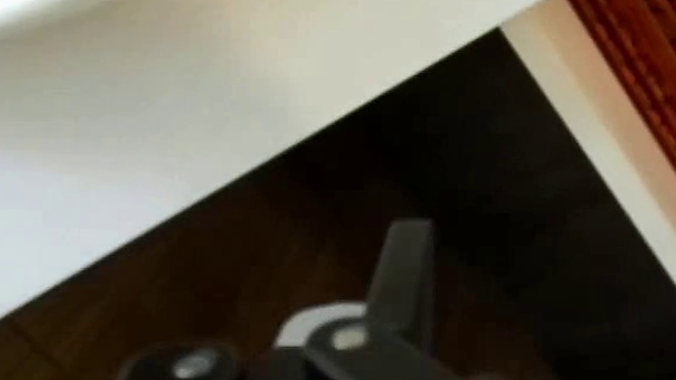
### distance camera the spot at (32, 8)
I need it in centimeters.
Estimated at 26cm.

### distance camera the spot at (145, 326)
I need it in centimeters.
Estimated at 85cm.

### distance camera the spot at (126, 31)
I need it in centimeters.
Estimated at 29cm.

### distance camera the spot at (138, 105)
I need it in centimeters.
Estimated at 31cm.

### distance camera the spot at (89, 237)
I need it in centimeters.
Estimated at 34cm.

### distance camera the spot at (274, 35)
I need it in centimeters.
Estimated at 28cm.

